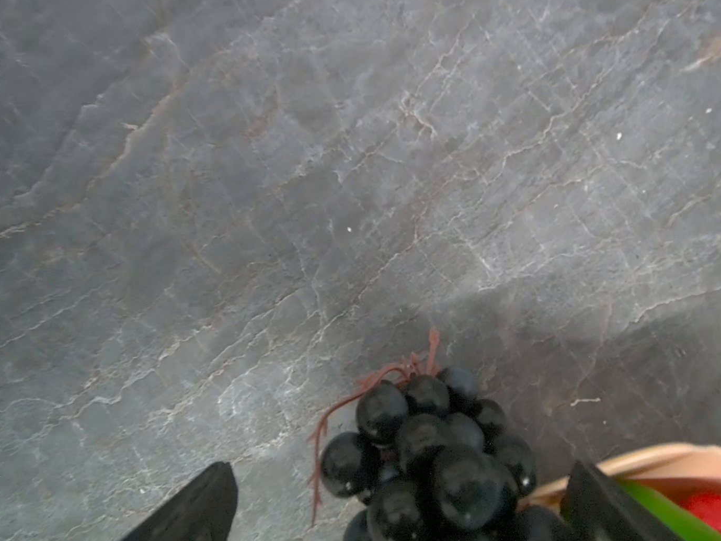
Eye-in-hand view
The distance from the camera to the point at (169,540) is seven centimetres.
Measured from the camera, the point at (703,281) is sixteen centimetres away.
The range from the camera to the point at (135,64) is seventeen centimetres.
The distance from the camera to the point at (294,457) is seventeen centimetres.
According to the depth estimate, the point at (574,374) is sixteen centimetres from the camera.
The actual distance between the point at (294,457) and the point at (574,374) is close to fourteen centimetres.
